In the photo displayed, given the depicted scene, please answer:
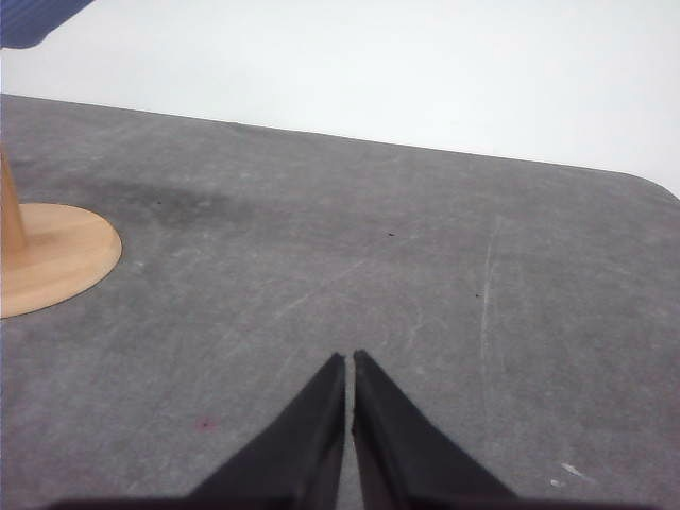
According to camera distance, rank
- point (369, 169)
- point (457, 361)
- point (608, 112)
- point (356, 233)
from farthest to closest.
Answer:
point (608, 112)
point (369, 169)
point (356, 233)
point (457, 361)

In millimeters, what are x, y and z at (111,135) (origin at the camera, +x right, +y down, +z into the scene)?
(-302, -150, 613)

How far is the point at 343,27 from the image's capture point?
0.639 metres

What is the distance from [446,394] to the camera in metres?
0.289

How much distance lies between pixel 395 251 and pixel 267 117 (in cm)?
37.5

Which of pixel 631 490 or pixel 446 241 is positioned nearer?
pixel 631 490

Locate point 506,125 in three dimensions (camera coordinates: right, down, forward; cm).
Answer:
(22.2, -18.1, 68.2)

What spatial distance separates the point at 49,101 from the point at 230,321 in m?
0.595

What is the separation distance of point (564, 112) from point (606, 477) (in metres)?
0.544

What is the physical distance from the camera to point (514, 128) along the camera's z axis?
0.683 metres

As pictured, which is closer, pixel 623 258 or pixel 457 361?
pixel 457 361

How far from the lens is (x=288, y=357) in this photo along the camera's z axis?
0.302 metres

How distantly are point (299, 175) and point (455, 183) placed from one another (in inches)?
7.63

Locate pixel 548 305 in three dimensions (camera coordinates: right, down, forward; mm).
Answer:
(159, 41, 384)

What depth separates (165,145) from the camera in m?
0.606

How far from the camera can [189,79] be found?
0.690 m

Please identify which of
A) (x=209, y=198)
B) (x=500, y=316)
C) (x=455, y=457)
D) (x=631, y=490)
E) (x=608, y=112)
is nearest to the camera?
(x=455, y=457)

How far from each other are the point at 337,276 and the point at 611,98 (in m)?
0.503

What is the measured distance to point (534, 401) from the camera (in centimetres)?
29.2

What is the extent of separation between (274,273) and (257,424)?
0.480ft

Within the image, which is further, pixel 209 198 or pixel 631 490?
pixel 209 198

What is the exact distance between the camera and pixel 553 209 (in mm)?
558

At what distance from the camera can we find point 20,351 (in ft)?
0.929
